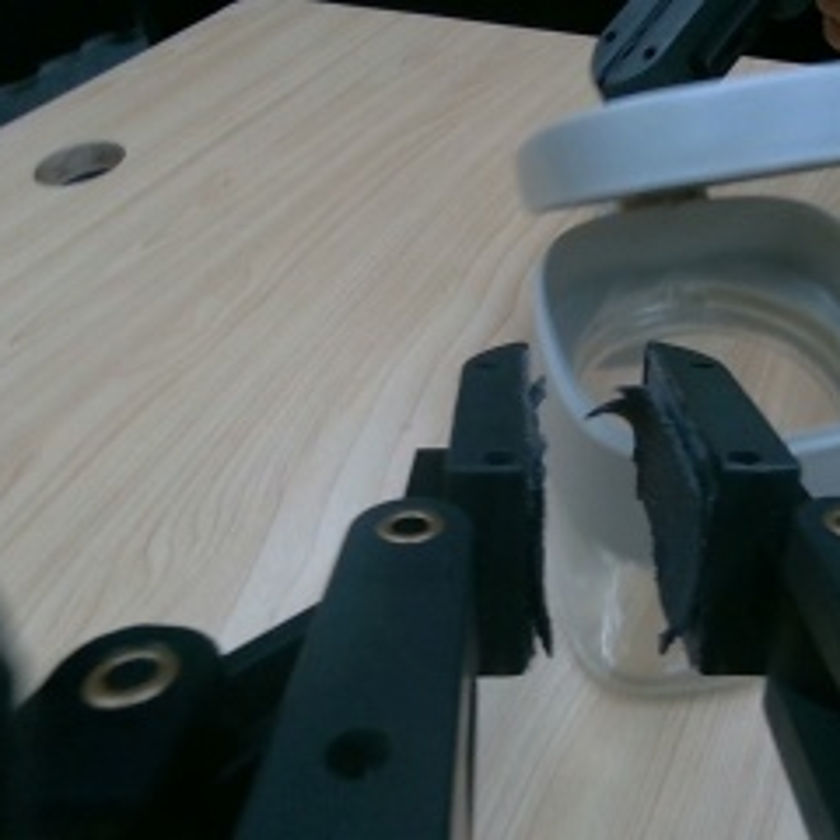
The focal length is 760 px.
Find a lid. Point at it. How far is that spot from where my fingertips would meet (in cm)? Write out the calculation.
Where the fingertips would meet: at (600, 433), depth ≈ 11.2 cm
Lid: at (729, 131), depth ≈ 14.1 cm
Forward = object depth − fingertip depth = 14.1 − 11.2 = 2.9 cm
Right of the fingertips ≈ 2.7 cm
Down from the fingertips ≈ -5.6 cm
Total distance = √(forward² + right² + down²) = √(2.9² + 2.7² + (-5.6)²) = 6.9 cm
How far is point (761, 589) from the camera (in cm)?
8.3
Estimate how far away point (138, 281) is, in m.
0.348
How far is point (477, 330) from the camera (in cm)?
31.3
